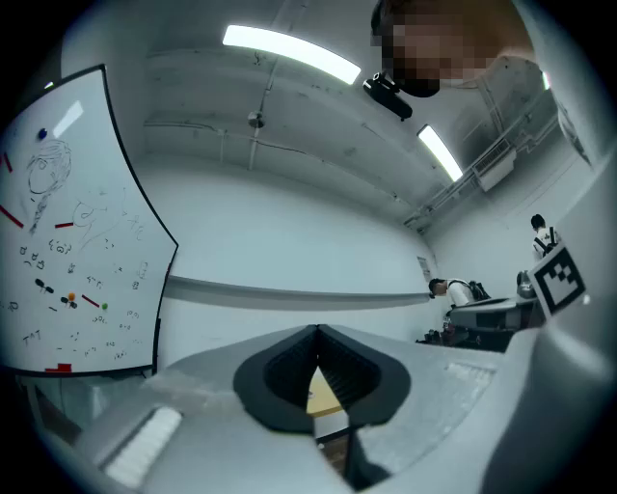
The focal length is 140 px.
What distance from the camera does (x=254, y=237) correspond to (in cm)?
129.1

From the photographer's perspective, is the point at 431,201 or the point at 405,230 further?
the point at 405,230

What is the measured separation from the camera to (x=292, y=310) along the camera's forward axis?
126.7 cm

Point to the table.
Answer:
[323, 395]

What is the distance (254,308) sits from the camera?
1.139 m

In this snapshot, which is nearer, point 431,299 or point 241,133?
point 241,133

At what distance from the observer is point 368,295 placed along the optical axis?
160.0cm

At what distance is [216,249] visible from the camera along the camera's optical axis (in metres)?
1.081

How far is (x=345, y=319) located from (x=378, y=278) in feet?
2.230

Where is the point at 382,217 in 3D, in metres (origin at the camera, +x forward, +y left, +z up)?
(2.591, -1.344, 0.599)

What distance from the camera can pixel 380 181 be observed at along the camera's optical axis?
7.324 feet

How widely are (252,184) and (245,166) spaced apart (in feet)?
1.291

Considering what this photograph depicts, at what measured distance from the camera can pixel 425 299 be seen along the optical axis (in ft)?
7.343

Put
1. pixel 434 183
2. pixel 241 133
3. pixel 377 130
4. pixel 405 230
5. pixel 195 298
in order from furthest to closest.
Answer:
pixel 405 230
pixel 434 183
pixel 377 130
pixel 241 133
pixel 195 298

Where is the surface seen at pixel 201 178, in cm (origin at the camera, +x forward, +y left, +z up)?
(134.0, 125.9, 80.2)

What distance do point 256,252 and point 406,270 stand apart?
2.202 meters

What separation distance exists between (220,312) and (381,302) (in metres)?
1.820

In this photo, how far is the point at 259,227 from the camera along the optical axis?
1.369 metres
